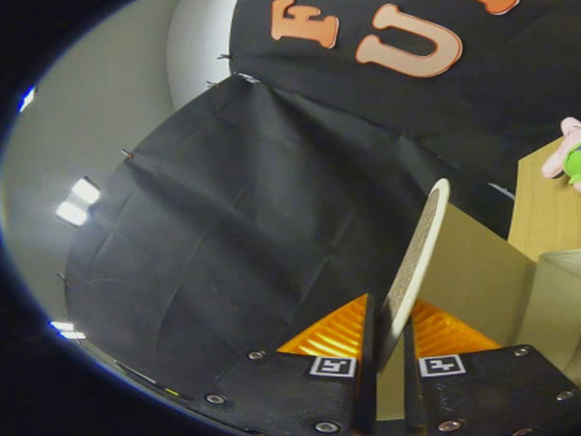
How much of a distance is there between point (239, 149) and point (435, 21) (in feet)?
2.35

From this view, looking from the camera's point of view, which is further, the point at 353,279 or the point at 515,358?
the point at 353,279

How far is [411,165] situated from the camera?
859 mm

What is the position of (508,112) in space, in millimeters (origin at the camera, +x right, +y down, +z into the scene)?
(566, -345, 494)

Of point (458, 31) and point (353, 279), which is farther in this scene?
point (353, 279)

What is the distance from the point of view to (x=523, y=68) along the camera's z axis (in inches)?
13.77

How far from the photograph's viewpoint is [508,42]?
320mm

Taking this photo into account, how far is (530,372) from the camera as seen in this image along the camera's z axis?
4.2 centimetres

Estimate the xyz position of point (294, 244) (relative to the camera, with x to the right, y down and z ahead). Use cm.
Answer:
(1.0, 9.0, 81.9)

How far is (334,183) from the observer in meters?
0.86

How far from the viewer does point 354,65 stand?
668 millimetres

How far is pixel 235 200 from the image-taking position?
0.82 meters

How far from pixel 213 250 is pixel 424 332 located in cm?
71.6

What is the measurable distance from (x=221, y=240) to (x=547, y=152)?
3.045ft

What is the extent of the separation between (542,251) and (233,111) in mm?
1015

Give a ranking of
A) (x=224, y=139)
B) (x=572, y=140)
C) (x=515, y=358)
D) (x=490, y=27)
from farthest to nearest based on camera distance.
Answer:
(x=224, y=139)
(x=490, y=27)
(x=572, y=140)
(x=515, y=358)

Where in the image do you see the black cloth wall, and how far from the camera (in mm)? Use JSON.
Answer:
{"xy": [227, 227], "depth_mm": 781}

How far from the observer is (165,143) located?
80.0 centimetres
